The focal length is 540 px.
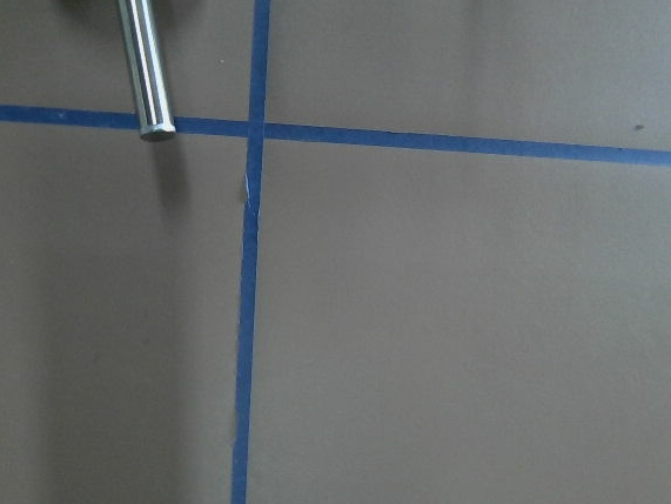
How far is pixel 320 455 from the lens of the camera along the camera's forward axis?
359 millimetres

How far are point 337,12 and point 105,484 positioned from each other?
336 mm

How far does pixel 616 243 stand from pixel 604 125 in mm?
81

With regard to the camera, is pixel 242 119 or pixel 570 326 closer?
pixel 242 119

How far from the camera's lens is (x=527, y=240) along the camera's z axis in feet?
1.195

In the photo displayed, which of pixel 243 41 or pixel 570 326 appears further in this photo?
pixel 570 326

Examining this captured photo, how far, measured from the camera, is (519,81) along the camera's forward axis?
1.178 ft

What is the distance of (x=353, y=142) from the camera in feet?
1.155

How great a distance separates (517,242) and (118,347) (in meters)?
0.269

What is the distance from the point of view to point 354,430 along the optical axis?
0.360 meters

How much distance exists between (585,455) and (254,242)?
27.2 cm

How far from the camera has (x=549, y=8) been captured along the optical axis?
1.176ft

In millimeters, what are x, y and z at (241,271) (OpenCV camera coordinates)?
(-60, 13, 350)

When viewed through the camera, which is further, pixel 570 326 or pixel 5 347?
pixel 570 326

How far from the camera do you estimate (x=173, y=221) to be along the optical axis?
34.5cm

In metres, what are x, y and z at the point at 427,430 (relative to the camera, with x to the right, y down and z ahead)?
(0.062, 0.120, 0.364)

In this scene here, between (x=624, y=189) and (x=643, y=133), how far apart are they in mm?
41

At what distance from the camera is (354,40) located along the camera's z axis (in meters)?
0.349

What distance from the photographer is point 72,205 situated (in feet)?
1.116

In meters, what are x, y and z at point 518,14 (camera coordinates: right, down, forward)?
(0.121, -0.157, 0.357)

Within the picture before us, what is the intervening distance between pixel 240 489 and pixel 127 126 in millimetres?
243
